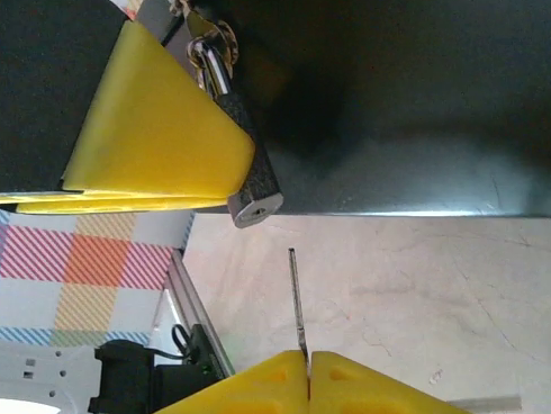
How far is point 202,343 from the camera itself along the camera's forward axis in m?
0.556

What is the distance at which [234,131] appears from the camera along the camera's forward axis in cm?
10.8

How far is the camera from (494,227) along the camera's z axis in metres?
0.229

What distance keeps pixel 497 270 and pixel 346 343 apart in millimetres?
134

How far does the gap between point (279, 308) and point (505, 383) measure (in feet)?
0.776

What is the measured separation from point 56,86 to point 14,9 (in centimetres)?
1.5

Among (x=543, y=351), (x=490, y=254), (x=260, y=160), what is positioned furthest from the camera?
(x=490, y=254)

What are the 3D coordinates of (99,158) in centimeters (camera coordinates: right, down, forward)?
(-3.2, -0.9, 8.2)

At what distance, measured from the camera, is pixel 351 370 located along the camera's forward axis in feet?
0.261

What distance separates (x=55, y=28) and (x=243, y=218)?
0.067 metres

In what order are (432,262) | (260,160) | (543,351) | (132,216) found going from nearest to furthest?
(260,160) → (543,351) → (432,262) → (132,216)

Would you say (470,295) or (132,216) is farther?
(132,216)

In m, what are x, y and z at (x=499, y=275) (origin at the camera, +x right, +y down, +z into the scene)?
(0.116, 0.035, 0.220)

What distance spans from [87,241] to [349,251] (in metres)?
0.529

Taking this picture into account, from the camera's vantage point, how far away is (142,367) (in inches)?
18.39

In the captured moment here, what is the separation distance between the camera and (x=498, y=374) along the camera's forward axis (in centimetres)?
21.1

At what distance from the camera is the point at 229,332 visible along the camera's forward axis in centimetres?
50.9

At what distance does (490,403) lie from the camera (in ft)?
0.695

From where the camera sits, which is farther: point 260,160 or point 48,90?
point 260,160

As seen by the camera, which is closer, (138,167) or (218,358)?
(138,167)

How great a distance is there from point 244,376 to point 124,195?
0.140 feet

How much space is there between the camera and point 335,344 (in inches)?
13.06

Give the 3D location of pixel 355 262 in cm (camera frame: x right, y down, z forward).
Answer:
(6.0, 4.2, 32.7)
